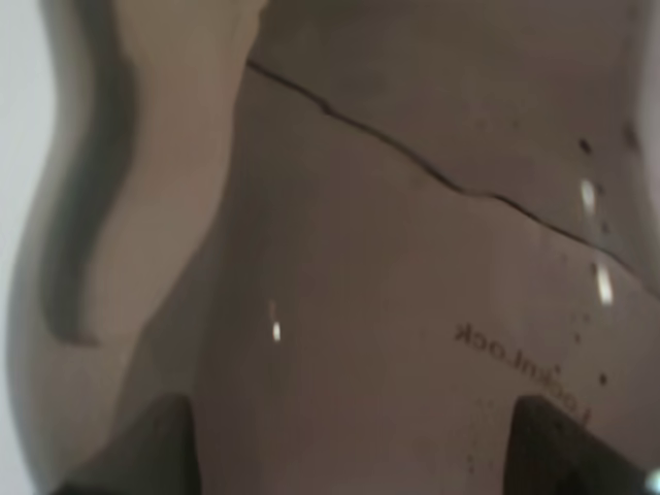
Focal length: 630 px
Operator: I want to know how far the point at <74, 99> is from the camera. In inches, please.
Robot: Roughly 9.5 in from the viewpoint.
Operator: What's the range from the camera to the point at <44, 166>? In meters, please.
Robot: It's about 0.241 m away.
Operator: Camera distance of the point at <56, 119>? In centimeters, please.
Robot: Approximately 23.9 cm.
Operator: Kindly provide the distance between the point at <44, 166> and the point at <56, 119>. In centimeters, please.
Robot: That's roughly 1.8 cm.
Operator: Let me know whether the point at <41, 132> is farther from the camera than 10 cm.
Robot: Yes
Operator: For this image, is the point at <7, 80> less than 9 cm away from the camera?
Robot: No
